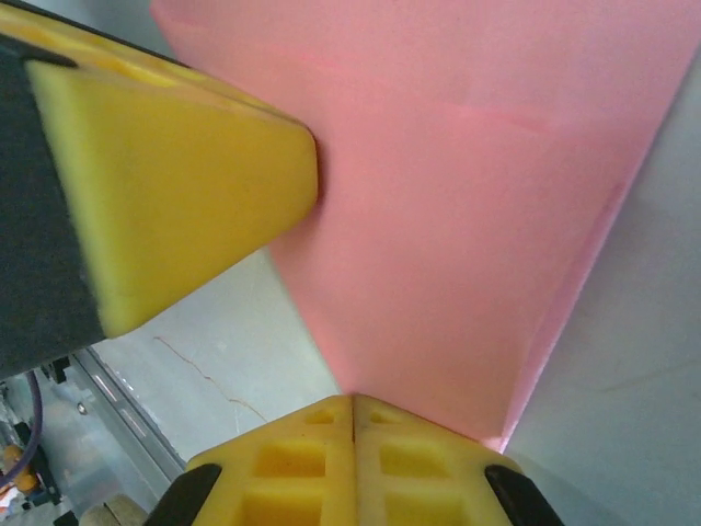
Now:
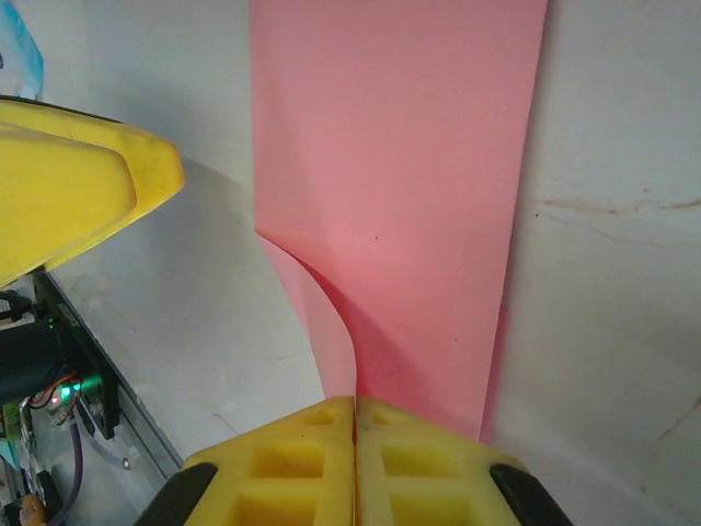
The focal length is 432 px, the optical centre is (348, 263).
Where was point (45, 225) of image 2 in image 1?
out of view
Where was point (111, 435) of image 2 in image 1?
[62, 379]
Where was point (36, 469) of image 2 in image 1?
[14, 421]
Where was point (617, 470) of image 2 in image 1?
out of view
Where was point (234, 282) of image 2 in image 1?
hidden
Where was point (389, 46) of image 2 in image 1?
out of view
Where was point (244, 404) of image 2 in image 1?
[185, 318]
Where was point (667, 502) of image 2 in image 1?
out of view
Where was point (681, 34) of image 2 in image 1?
out of view
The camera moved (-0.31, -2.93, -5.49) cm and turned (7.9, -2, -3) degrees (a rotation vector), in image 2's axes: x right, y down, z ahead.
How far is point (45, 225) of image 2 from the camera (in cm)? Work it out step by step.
In image 1: out of view, so can't triangulate
Depth: about 9.4 cm
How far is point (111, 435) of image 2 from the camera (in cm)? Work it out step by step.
In image 1: (62, 379)
Lens distortion: small
With the camera's turn undone = (62, 379) rotated by (-7.9, 2, 3) degrees = (64, 427)
Shift in x = 64 - 111 = -47 px
Pixels from centre = 64 - 348 = -284 px
Depth = (focal length * move right - pixels from centre * move ahead) / shift = (432 * (-0.31) - (-284) * (-5.49)) / (-47) = (-133.92 - 1559.16) / (-47) = -1693.08 / (-47) = 36.0 cm
